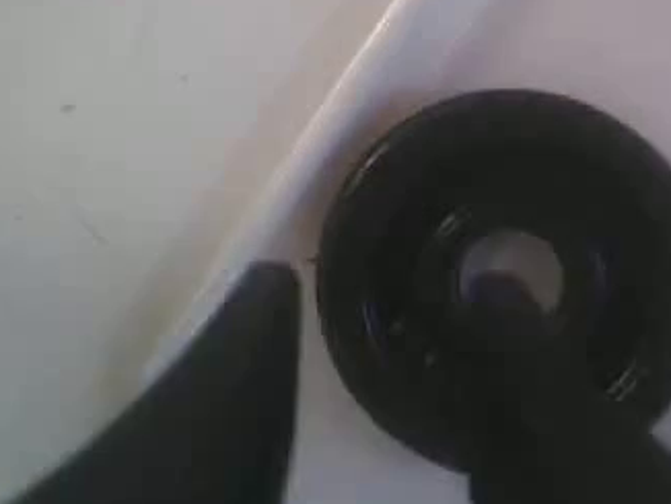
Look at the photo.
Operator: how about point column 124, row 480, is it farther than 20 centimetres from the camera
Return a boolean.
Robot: False
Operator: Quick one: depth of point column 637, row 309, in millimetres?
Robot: 230 millimetres
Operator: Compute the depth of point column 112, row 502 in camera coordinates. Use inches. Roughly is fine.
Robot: 3 inches
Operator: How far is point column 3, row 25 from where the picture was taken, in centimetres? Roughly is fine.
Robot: 25 centimetres
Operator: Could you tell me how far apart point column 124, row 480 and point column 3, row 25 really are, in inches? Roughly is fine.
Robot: 7 inches
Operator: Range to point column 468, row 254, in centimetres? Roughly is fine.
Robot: 23 centimetres
